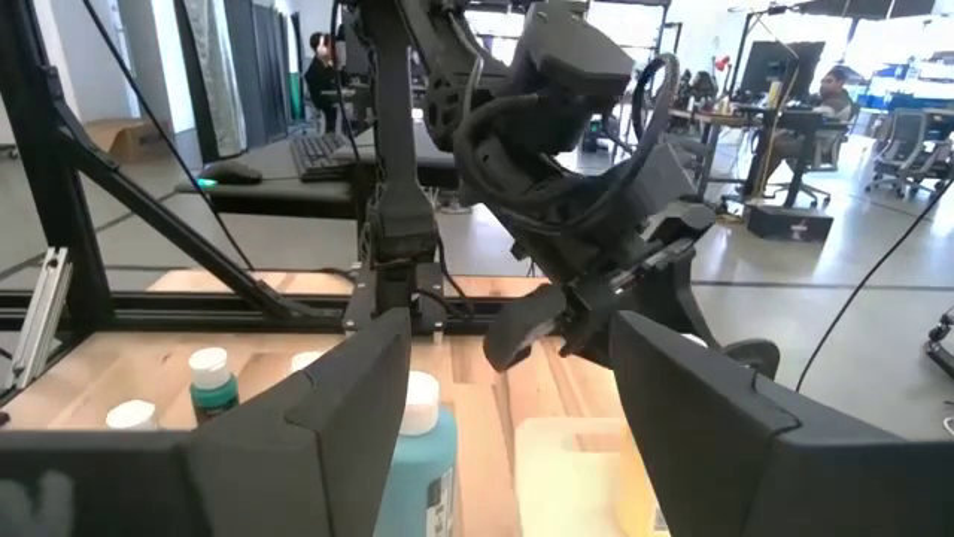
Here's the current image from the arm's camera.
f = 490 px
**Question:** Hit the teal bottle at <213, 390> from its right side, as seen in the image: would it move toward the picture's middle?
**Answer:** no

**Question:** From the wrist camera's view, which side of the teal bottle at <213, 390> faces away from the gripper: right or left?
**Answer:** left

